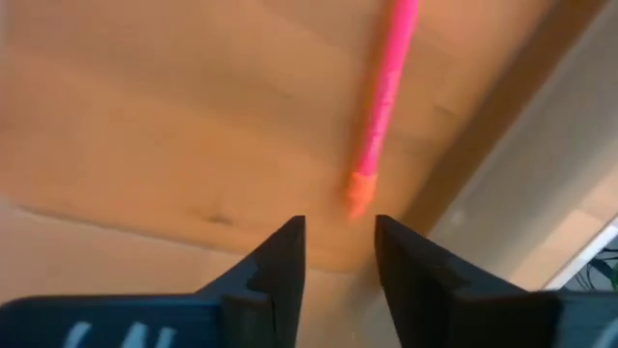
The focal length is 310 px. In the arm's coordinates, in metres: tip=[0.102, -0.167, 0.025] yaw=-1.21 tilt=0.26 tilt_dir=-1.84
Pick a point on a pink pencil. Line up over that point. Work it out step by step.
Pink pencil: at (361, 189)
Spot straight below the gripper: (322, 179)
Error right in the image ≈ 0.018 m
Error up in the image ≈ -0.007 m
Image right, in the arm's axes = (cos(yaw), sin(yaw)) = (cos(-1.21), sin(-1.21)) = (0.353, -0.936)
Image up, in the arm's axes = (-sin(yaw), cos(yaw)) = (0.936, 0.353)
Move = error right × image right + error up × image up = 0.018 × (0.353, -0.936) + (-0.007) × (0.936, 0.353) = (0.000, -0.019) m
Goal = tip + move = (0.102, -0.167) + (0.000, -0.019) = (0.102, -0.186) m
Distance to move = √(0.000² + (-0.019)²) = 0.019 m
Lined up before moving (within 0.02 m)? 0.019 < 0.02, so yes
